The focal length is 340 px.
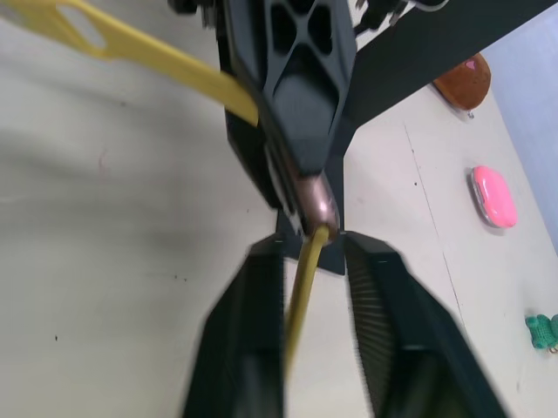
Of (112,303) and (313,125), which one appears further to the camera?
(112,303)

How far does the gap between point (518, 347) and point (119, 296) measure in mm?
388

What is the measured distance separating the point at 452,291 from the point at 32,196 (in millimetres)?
316

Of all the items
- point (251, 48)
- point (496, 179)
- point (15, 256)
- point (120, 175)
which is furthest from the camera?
point (496, 179)

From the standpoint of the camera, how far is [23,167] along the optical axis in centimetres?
13.5

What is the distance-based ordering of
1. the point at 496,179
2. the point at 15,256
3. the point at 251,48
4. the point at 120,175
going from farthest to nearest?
the point at 496,179
the point at 120,175
the point at 15,256
the point at 251,48

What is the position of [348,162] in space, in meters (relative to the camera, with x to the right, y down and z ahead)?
(0.057, -0.037, 0.280)

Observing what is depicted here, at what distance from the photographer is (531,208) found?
21.94 inches

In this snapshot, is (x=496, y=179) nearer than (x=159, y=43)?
No

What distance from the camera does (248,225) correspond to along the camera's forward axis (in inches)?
7.45

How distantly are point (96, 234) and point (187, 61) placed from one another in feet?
0.294

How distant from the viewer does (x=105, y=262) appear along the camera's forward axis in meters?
0.140

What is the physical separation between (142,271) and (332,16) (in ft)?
0.397

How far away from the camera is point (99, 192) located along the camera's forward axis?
0.149 meters

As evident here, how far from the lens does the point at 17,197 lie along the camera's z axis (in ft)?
0.426

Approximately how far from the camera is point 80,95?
0.524 feet

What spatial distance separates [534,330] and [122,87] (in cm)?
45.8

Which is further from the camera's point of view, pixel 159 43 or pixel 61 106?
pixel 61 106

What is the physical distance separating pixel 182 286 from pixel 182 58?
0.102 m

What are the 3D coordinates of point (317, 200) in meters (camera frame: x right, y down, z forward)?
(0.010, -0.002, 0.087)

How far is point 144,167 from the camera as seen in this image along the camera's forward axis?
0.166 m

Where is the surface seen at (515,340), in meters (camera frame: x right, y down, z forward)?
(0.245, 0.135, 0.353)

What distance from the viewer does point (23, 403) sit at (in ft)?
0.361
